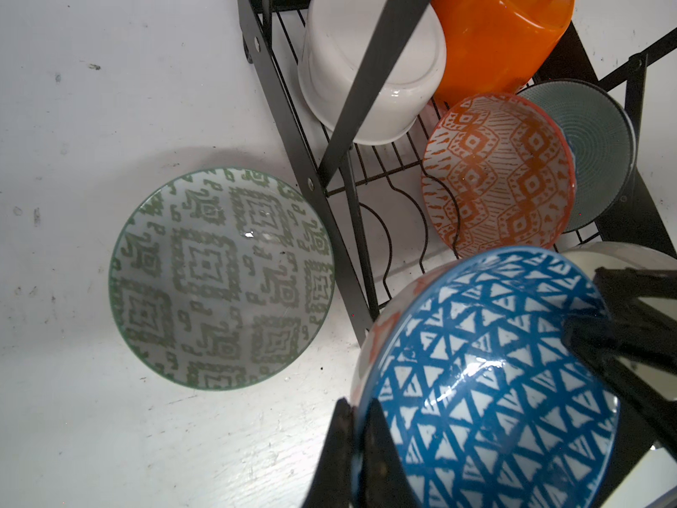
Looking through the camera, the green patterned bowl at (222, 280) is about 21.0 centimetres away.
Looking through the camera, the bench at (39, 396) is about 18.8 centimetres away.
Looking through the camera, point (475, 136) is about 22.5 centimetres away.
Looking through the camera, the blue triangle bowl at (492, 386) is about 14.0 centimetres away.
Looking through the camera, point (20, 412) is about 18.5 centimetres away.
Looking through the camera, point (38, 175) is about 20.4 centimetres away.
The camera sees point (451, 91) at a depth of 24.3 centimetres.
